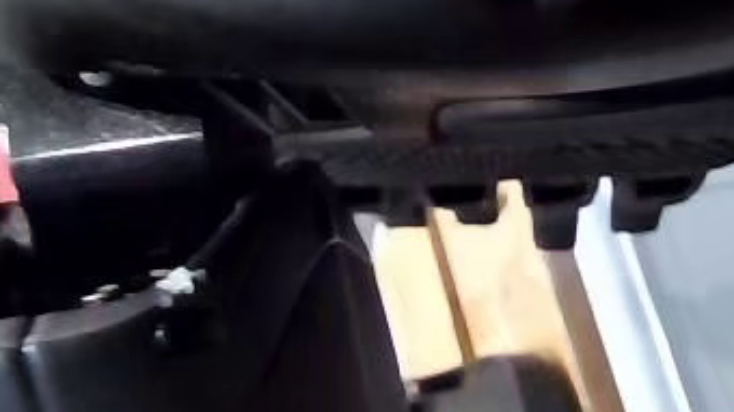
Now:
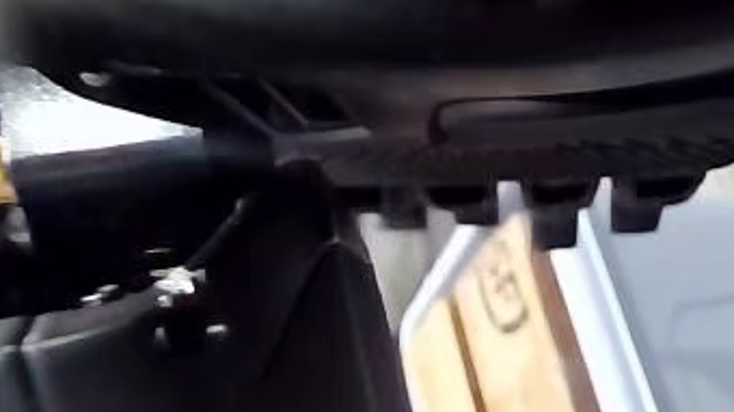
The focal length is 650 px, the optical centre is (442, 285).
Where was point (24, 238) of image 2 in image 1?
on the gripper
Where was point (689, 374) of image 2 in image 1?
[687, 259]
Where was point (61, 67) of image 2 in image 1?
on the gripper
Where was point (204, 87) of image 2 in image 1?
on the gripper
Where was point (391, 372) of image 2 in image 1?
on the gripper
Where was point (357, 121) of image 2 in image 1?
on the gripper
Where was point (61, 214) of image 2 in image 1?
on the gripper
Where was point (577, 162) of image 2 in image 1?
on the gripper
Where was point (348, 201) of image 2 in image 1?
on the gripper
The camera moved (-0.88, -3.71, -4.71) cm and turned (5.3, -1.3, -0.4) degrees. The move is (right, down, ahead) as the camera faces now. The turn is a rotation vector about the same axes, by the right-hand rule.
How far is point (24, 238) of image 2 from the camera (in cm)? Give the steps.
Same point in image 1: it moves with the camera, so can't triangulate
Depth by eye: about 6.7 cm
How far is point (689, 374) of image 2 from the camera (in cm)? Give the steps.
Same point in image 1: (687, 259)
Lens distortion: small
Without the rotation = (687, 259) rotated by (-5.3, 1.3, 0.4) degrees = (704, 321)
Disparity in y = 321 - 374 = -53 px
Pixels from centre = 321 - 285 = 36 px
Depth = (focal length * move down - pixels from centre * move ahead) / disparity = (650 * (-3.71) - 36 * (-4.71)) / (-53) = (-2411.5 - (-169.56)) / (-53) = -2241.94 / (-53) = 42.3 cm
